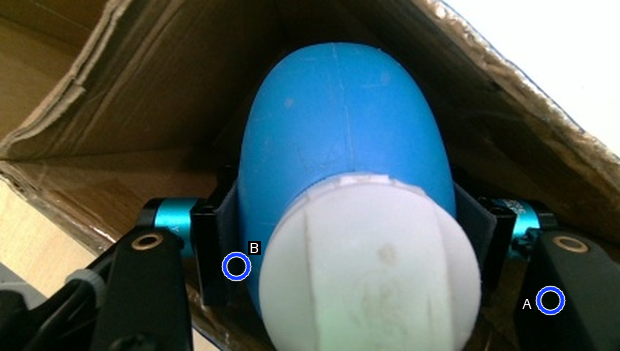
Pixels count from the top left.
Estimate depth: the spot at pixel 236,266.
~0.092 metres

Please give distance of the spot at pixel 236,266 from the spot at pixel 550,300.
~0.075 metres

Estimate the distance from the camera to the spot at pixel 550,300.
~0.062 metres

